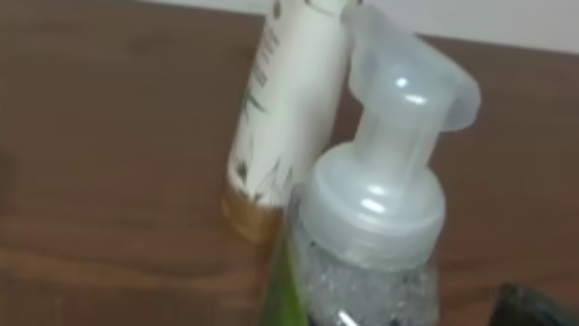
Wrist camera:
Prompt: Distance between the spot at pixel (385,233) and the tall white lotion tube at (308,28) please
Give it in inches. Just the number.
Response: 5.0

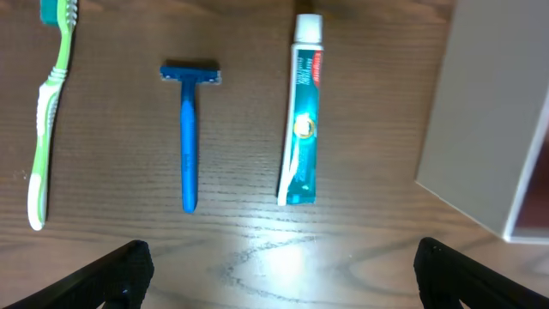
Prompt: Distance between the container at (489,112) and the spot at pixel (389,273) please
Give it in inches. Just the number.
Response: 6.8

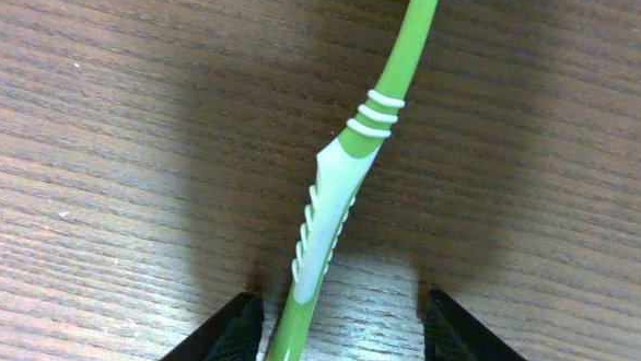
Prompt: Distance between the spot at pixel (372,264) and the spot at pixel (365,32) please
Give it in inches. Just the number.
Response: 2.2

